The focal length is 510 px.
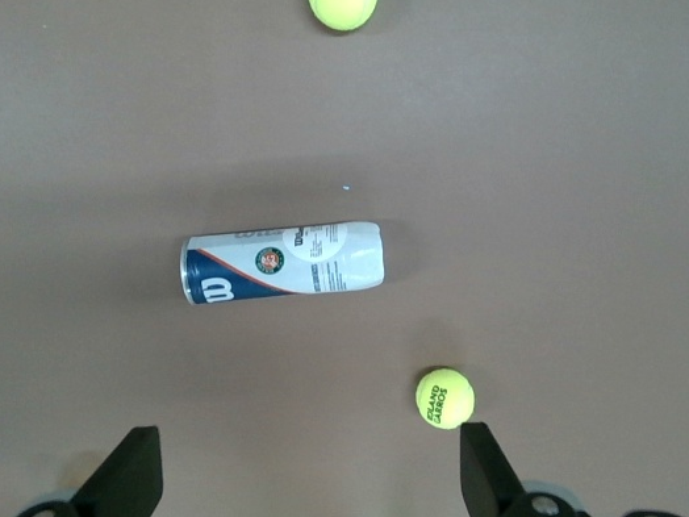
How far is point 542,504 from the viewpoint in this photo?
0.105 metres

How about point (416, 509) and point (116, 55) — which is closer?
point (116, 55)

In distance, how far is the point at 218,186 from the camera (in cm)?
57.9

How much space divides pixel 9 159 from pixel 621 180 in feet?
2.286

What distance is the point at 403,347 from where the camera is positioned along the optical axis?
630 millimetres

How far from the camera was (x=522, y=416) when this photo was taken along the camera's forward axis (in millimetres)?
654

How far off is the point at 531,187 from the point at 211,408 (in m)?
0.476

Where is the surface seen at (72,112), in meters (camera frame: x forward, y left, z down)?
(0.556, 0.301, -0.162)

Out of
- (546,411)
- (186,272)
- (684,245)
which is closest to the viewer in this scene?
(186,272)

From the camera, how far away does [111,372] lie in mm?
637

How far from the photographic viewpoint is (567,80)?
54.9 cm

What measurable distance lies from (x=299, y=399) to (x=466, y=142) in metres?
0.372

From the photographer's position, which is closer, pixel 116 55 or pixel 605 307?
pixel 116 55

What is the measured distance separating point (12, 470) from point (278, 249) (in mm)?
490

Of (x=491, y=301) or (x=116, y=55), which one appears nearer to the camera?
(x=116, y=55)

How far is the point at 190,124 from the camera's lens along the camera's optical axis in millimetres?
560

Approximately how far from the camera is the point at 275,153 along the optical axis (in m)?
0.569

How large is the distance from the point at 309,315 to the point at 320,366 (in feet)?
0.226

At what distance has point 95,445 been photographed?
66.3 cm

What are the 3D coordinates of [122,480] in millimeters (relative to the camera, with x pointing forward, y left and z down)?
(124, 54, 54)

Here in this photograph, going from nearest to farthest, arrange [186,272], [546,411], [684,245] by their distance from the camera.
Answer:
1. [186,272]
2. [684,245]
3. [546,411]

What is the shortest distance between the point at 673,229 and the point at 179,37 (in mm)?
602

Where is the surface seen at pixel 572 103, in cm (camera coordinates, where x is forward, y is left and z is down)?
(55.5, -25.2, -17.2)
